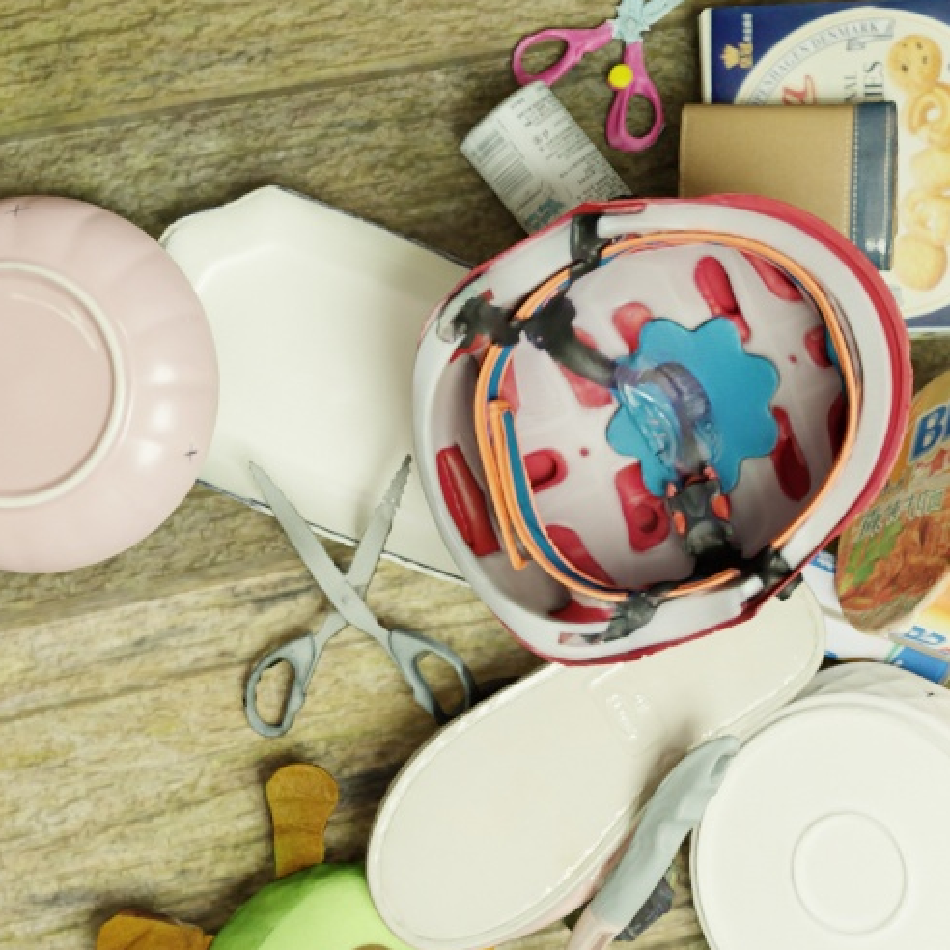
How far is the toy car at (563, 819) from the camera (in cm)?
94.8
